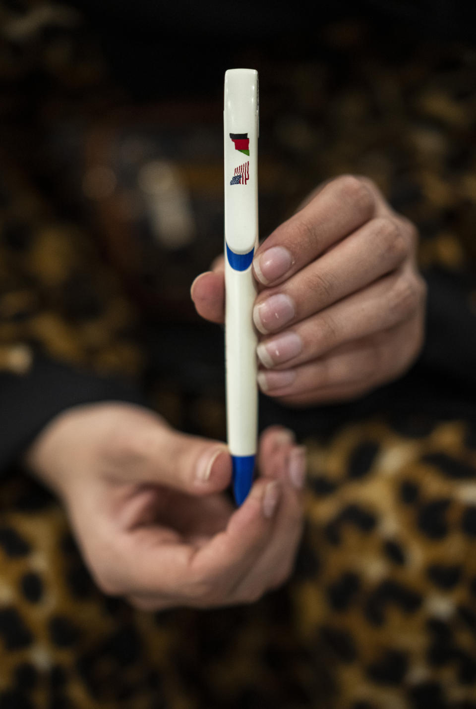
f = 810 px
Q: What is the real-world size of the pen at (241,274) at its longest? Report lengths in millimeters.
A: Roughly 140mm
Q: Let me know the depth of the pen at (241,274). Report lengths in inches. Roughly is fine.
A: Roughly 10in
